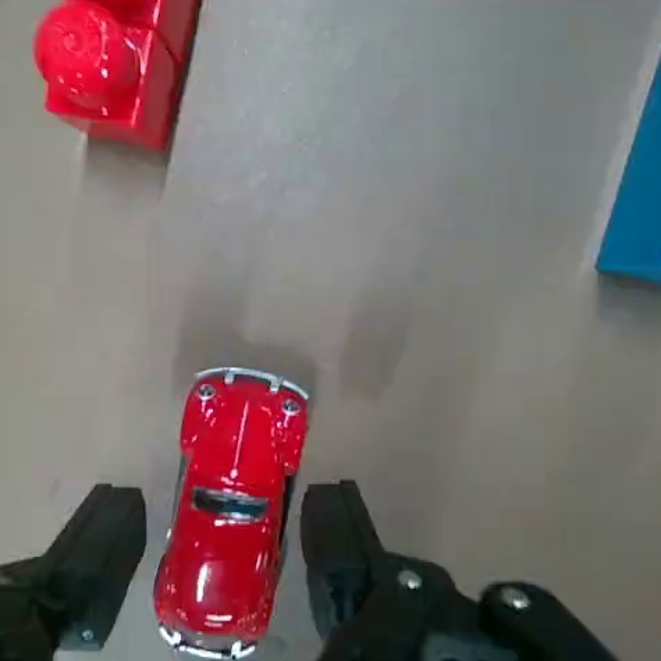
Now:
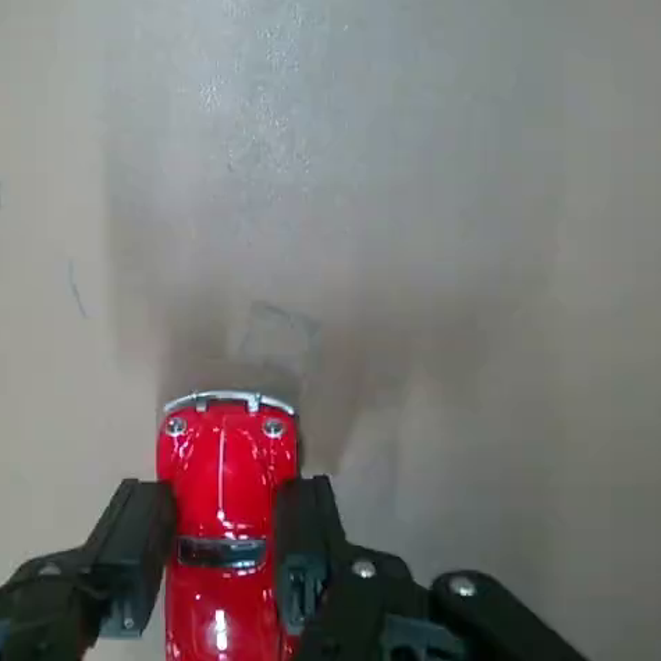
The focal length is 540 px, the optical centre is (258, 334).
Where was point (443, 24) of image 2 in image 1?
[424, 465]
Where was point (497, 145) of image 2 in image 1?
[443, 556]
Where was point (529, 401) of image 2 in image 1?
out of view
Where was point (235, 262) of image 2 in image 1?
hidden
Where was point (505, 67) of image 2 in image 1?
[461, 505]
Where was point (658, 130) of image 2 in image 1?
[556, 573]
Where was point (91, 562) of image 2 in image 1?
on the gripper
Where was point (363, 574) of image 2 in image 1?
on the gripper
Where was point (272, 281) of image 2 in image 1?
hidden
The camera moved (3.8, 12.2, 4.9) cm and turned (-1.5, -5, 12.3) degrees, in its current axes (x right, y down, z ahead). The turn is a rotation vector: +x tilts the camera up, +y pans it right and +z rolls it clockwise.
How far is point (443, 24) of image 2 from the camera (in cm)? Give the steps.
Same point in image 1: (424, 465)
Lens distortion: small
Without the rotation = (424, 465) rotated by (1.5, 5, -12.3) degrees = (499, 410)
Parallax in y = 410 - 24 = 386 px
Pixels from centre = 410 - 334 = 76 px
Depth = (focal length * move down - pixels from centre * move ahead) / parallax = (540 * 12.2 - 76 * 4.9) / 386 = (6588 - 372.4) / 386 = 6215.6 / 386 = 16.1 cm
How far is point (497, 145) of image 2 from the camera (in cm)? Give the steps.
Same point in image 1: (443, 556)
Lens distortion: small
Without the rotation = (443, 556) rotated by (1.5, 5, -12.3) degrees = (539, 497)
Parallax in y = 497 - 145 = 352 px
Pixels from centre = 497 - 334 = 163 px
Depth = (focal length * move down - pixels from centre * move ahead) / parallax = (540 * 12.2 - 163 * 4.9) / 352 = (6588 - 798.7) / 352 = 5789.3 / 352 = 16.4 cm
